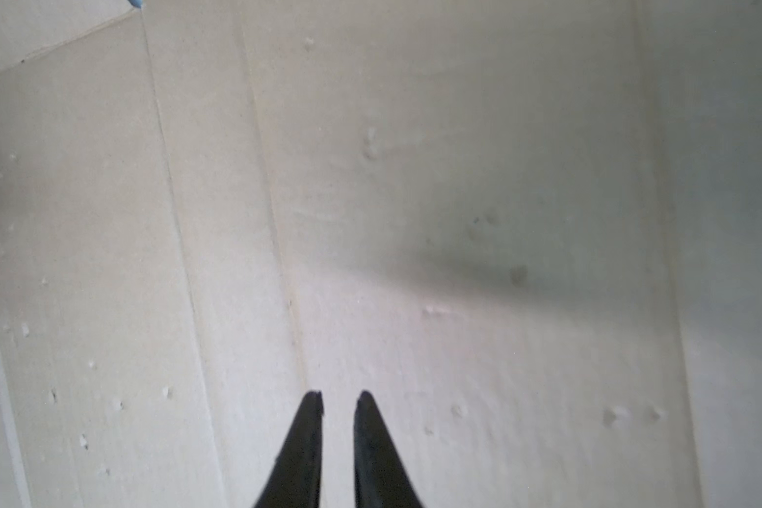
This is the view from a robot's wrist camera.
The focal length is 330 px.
* **horizontal and vertical gripper correction for the cardboard at x=382, y=168 (mm; use signs: + is right and up):** 22, 41
* **forward gripper travel left to the cardboard at x=382, y=168 (mm):** 79
